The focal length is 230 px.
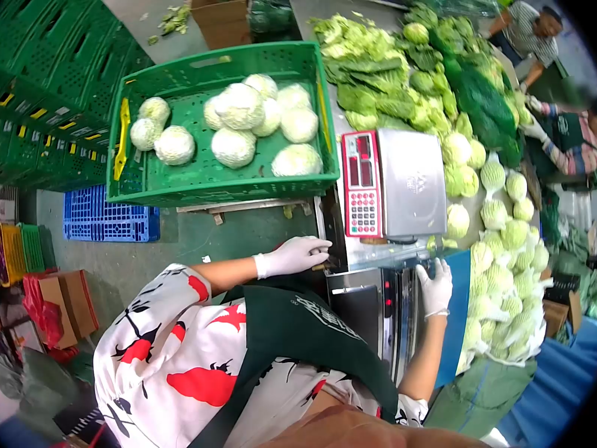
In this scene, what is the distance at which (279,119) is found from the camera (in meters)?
0.602

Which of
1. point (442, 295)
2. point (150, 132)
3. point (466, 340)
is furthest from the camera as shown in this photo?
point (466, 340)

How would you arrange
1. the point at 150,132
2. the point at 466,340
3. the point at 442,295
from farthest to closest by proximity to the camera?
1. the point at 466,340
2. the point at 150,132
3. the point at 442,295

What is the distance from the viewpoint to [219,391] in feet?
0.484

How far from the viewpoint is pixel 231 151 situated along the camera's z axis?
0.564 metres

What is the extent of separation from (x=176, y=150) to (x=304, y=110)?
381mm

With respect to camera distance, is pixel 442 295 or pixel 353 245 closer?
pixel 442 295

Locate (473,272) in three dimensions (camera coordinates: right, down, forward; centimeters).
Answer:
(64.2, 17.6, 64.6)

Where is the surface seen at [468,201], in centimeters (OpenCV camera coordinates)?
(65.8, -8.2, 70.3)

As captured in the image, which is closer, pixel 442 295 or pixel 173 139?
pixel 442 295

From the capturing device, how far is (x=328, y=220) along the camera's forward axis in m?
1.344

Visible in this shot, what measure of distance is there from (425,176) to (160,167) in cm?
83.8

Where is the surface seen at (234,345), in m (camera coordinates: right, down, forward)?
(-0.064, 0.126, 0.207)

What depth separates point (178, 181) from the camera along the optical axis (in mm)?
673

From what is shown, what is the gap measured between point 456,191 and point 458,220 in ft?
0.323

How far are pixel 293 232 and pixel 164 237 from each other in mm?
883

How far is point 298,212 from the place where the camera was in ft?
4.727

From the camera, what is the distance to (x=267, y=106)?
1.896 feet

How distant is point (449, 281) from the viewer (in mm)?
451

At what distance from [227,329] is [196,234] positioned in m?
1.274

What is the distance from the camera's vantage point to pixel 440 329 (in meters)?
0.379

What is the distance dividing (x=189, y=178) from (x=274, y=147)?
29.3 cm
